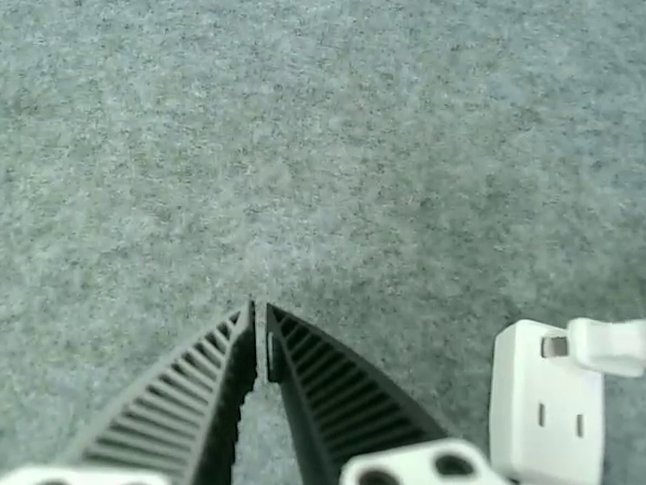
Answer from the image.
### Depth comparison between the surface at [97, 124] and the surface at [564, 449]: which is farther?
Measured from the camera, the farther of the surface at [97, 124] and the surface at [564, 449] is the surface at [97, 124].

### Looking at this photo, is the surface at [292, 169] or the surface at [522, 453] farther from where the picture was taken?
Comparing the surface at [292, 169] with the surface at [522, 453], the object at greater depth is the surface at [292, 169].

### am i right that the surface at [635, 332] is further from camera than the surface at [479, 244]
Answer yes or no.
no

